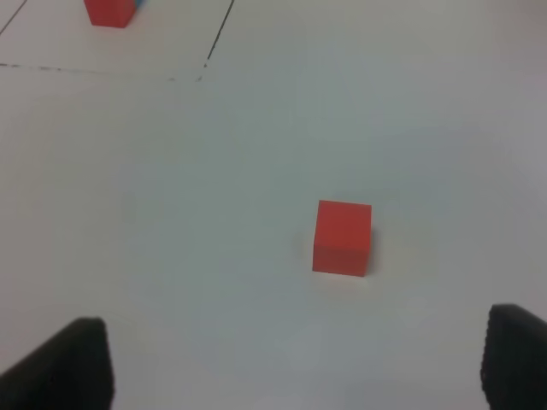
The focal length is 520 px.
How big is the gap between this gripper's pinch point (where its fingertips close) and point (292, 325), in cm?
25.9

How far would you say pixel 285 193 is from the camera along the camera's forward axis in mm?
450

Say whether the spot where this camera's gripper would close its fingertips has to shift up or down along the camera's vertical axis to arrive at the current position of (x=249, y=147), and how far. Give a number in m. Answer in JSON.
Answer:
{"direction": "up", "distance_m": 0.085}

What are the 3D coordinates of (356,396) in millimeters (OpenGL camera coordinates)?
(53, -124, -341)

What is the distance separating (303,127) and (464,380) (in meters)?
0.265

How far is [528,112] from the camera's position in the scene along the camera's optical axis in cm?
51.6

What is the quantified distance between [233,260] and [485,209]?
0.703 feet

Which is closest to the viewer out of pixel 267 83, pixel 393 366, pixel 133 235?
pixel 393 366

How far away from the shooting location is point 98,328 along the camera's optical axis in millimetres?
113

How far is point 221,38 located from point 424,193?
11.87 inches

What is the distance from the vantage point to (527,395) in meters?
0.101

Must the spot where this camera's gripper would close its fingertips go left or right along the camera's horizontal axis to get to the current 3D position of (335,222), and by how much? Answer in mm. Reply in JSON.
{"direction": "right", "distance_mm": 42}

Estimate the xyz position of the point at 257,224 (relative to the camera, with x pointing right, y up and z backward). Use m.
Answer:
(-0.015, -0.015, -0.430)

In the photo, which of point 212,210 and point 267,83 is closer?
point 212,210

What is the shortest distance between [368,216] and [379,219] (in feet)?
0.167

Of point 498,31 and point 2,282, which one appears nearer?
point 2,282

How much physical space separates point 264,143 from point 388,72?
0.552ft

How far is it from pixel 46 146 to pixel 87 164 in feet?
0.159

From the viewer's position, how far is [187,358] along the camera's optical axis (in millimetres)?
358

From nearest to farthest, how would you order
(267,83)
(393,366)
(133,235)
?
(393,366) → (133,235) → (267,83)

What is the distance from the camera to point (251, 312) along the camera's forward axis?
1.245ft

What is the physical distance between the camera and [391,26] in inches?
23.99

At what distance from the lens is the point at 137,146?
488 millimetres

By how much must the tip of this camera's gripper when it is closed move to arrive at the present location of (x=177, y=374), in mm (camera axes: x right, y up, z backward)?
(-68, -83, -231)

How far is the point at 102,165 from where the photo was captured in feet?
1.552

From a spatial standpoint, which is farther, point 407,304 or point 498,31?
point 498,31

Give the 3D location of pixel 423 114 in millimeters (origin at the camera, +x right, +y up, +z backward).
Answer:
(145, 90, -514)
